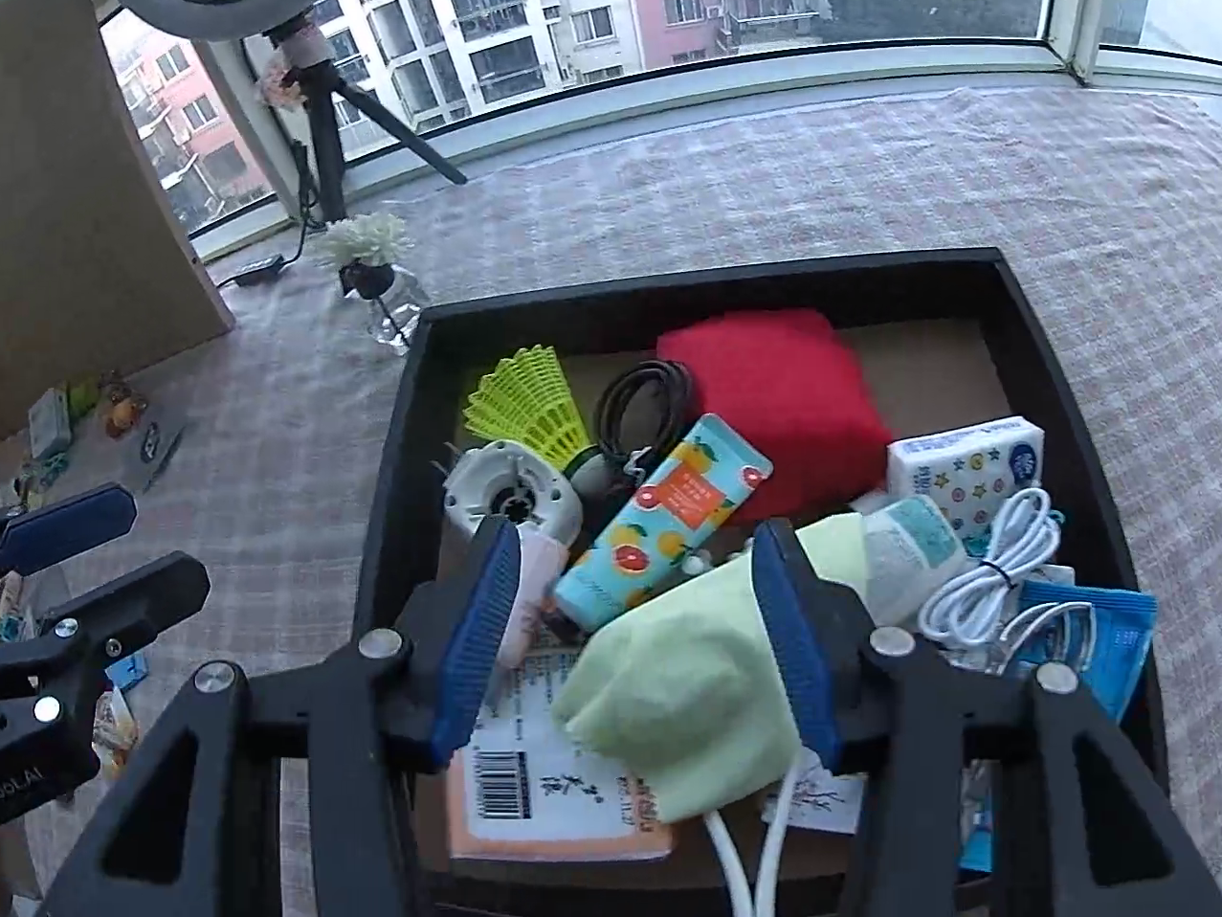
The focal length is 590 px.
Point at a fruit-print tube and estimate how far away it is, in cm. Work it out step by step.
Position in the image: (662, 515)
Opposite edges: (626, 503), (688, 557)
Apparent size = √((688 − 626)² + (557 − 503)²) = 82 px
Real size ≈ 3.2 cm
Distance from the camera = focal length × real size ÷ apparent size = 590 × 3.2 ÷ 82 = 23.0 cm
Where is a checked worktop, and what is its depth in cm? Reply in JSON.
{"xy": [825, 180], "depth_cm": 42.2}
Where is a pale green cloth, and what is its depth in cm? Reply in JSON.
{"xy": [681, 687], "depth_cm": 17.2}
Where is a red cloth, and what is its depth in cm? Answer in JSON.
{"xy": [777, 400], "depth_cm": 26.0}
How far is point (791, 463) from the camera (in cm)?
24.9
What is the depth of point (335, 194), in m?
0.387
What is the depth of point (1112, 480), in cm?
24.6
